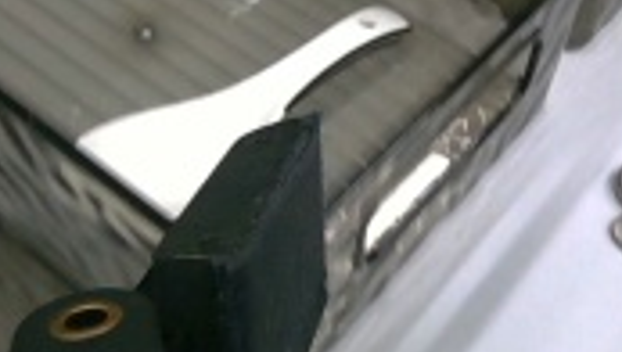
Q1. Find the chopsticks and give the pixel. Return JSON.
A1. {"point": null}

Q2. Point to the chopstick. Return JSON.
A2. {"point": null}

